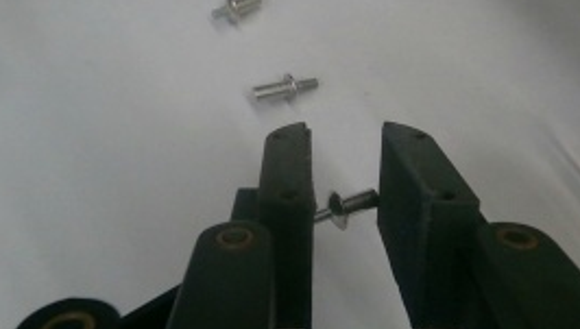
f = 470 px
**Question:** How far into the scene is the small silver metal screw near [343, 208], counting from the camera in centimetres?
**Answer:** 14.0 cm.

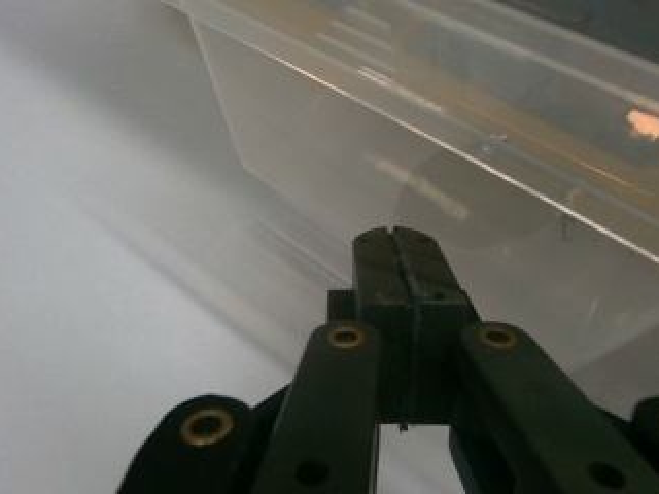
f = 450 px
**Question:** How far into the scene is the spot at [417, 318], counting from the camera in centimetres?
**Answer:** 7.9 cm.

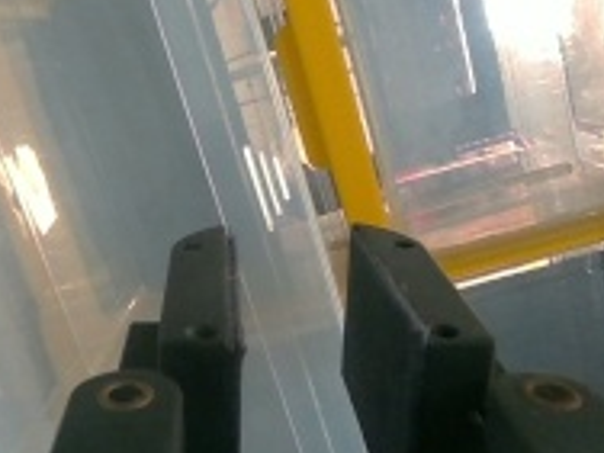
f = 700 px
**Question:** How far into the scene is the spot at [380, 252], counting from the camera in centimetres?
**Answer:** 10.0 cm.

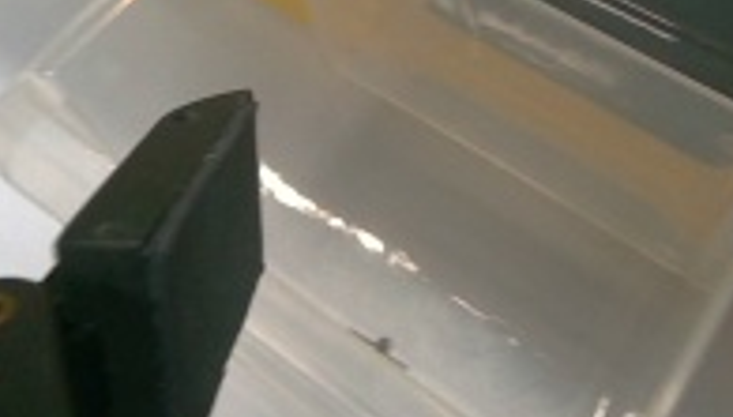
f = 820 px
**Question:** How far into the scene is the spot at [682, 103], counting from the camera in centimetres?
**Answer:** 14.2 cm.

